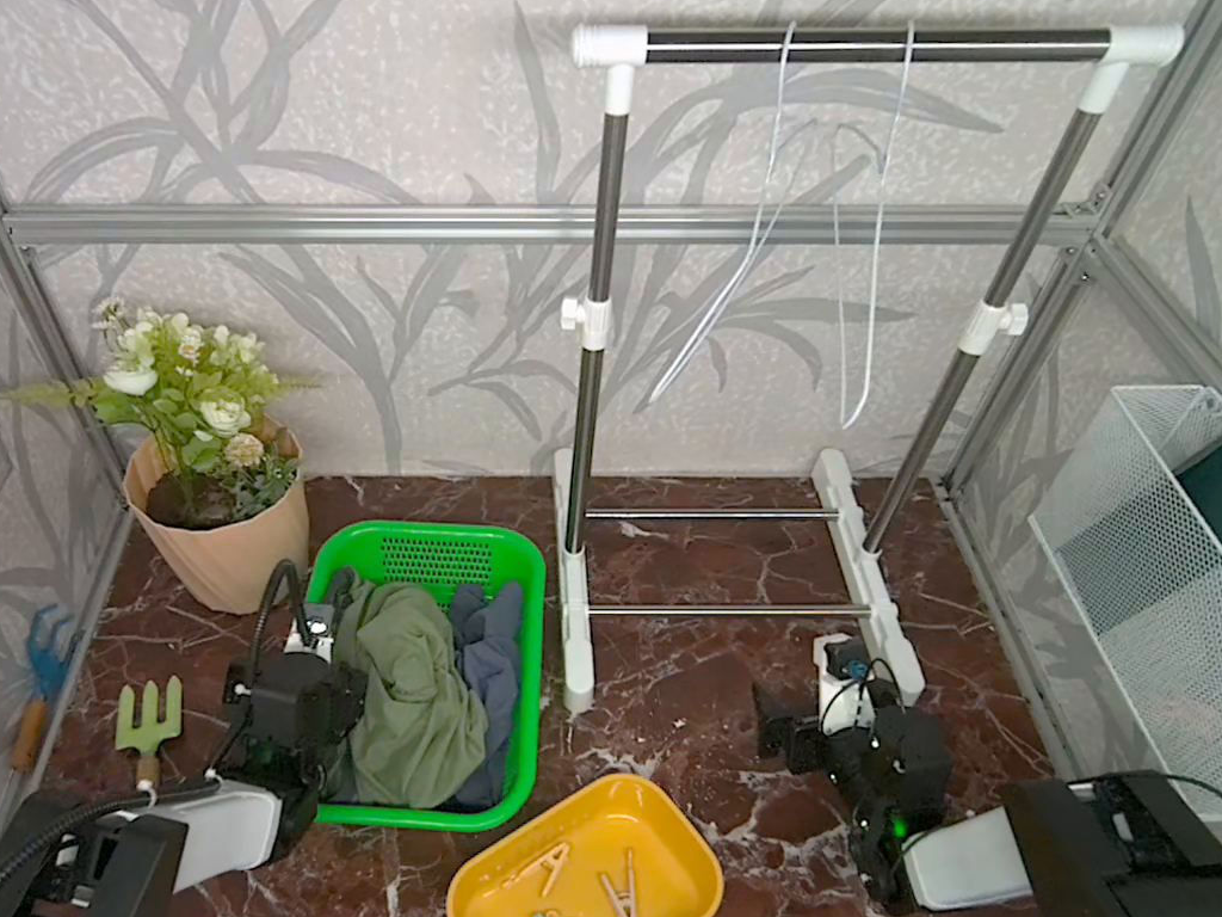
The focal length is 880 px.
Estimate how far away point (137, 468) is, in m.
1.02
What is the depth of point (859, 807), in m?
0.78
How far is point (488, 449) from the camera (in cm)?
124.8
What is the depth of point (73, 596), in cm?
116.3
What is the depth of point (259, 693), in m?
0.71
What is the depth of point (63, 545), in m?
1.14
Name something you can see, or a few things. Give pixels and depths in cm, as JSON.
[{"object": "yellow plastic tray", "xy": [587, 888], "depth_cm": 86.4}, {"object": "white flower plant pot", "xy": [215, 469], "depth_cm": 99.5}]
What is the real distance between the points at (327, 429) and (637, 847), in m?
0.68
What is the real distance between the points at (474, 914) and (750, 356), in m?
0.75
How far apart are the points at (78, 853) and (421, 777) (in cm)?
38.2
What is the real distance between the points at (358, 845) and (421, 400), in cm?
57.7
